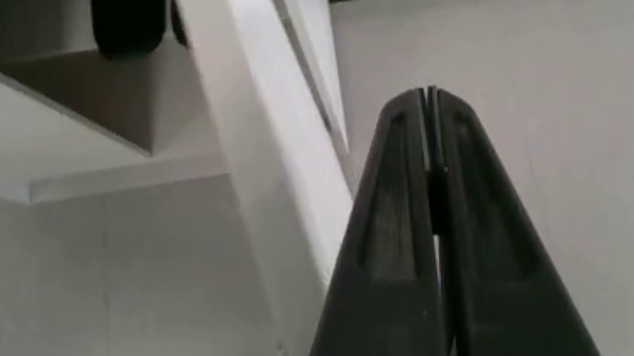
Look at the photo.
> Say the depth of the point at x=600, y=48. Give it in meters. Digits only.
1.019
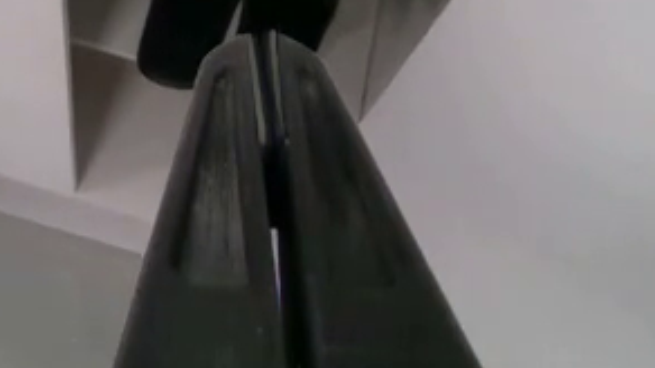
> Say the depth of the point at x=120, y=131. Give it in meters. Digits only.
0.995
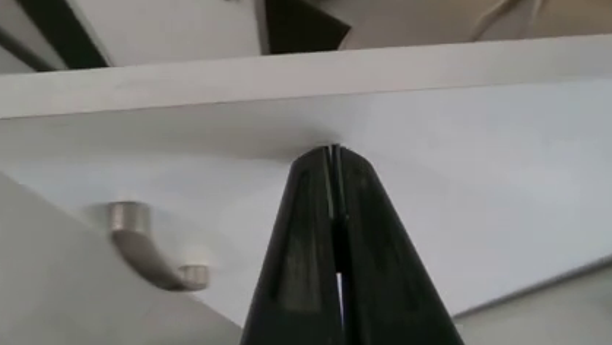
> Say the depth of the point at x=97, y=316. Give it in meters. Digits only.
0.971
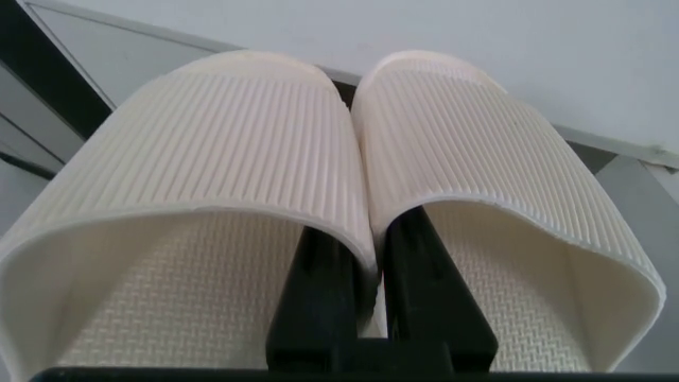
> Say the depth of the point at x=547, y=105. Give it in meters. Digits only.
0.298
